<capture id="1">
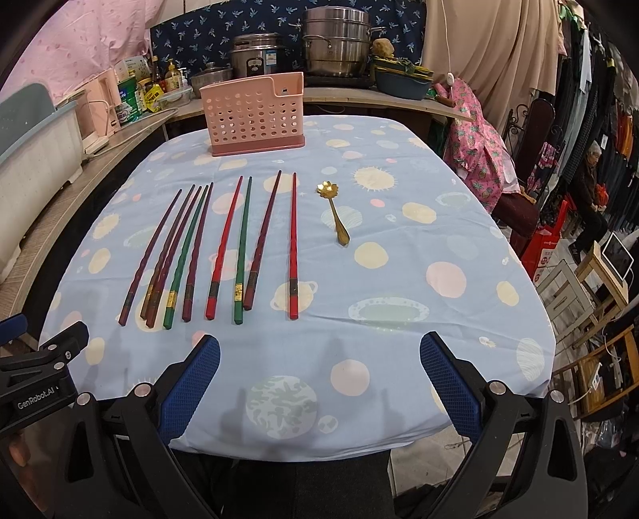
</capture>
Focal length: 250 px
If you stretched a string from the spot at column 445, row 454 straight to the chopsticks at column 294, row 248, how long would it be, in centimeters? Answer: 87.7 cm.
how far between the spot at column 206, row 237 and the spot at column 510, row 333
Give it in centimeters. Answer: 35.5 cm.
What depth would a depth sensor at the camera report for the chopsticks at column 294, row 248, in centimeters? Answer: 25.8 cm.
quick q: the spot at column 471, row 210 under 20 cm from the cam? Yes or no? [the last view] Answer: No.
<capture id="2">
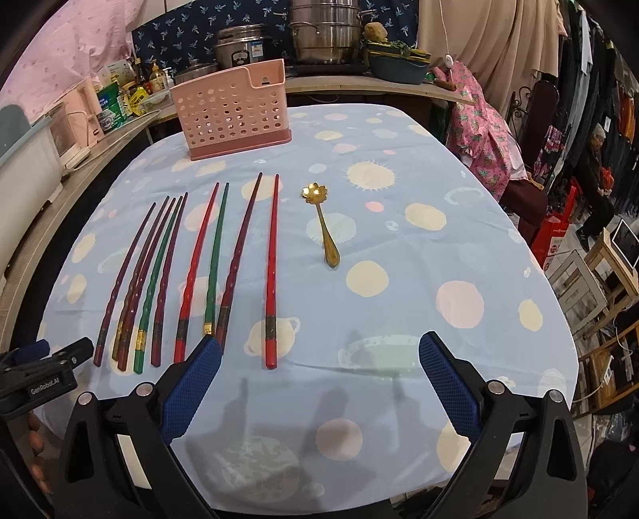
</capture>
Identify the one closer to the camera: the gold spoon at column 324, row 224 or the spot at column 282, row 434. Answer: The spot at column 282, row 434.
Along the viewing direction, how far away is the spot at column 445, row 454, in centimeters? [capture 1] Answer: 59.4 cm.
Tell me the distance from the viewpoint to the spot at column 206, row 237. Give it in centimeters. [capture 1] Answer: 27.5 cm.
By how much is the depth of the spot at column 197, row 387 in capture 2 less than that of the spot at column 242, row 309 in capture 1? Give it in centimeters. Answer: 12.9 cm.
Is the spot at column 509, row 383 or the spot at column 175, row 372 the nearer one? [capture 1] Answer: The spot at column 175, row 372.
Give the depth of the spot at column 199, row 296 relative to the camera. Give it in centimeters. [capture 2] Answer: 20.1 cm.
